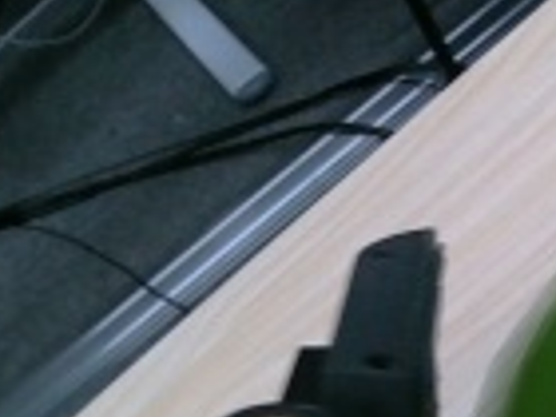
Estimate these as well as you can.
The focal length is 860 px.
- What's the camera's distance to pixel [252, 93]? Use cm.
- 141.3cm
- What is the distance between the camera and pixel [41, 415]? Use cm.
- 126.0cm
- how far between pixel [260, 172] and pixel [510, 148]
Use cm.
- 98.1cm
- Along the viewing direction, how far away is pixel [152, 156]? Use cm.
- 144.7cm
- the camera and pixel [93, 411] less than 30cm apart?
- no
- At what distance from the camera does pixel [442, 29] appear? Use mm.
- 1302mm
